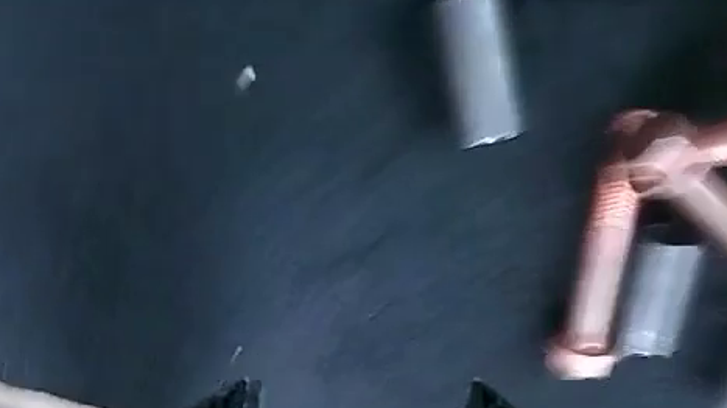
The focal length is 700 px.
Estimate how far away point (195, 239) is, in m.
0.209
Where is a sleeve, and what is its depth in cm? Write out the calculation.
Pixel: (662, 298)
Edge pixels: (641, 355), (671, 243)
Apparent size = √((671 - 641)² + (355 - 243)²) = 116 px
Actual size ≈ 3.4 cm
Depth = focal length × actual size / apparent size = 700 × 3.4 / 116 = 20.5 cm
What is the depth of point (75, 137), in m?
0.196
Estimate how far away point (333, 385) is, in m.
0.229
